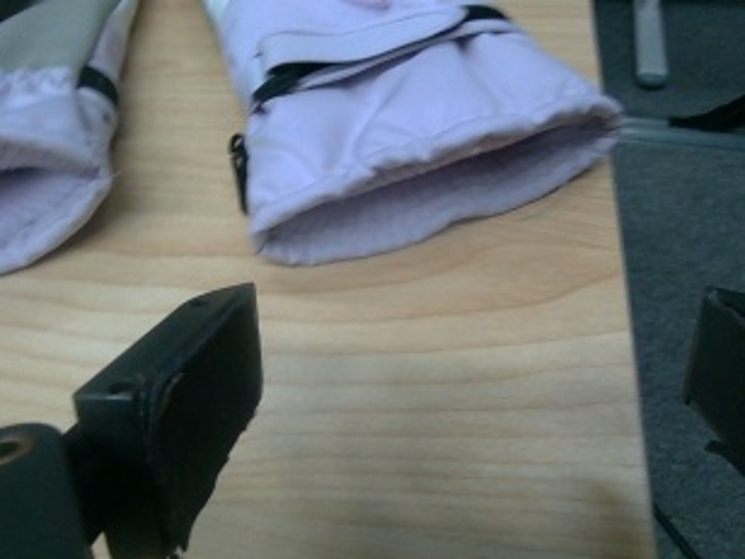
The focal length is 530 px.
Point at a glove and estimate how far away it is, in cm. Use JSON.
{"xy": [426, 124], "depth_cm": 14.6}
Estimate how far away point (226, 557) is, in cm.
11.0
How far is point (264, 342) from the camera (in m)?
0.143
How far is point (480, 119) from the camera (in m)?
0.145
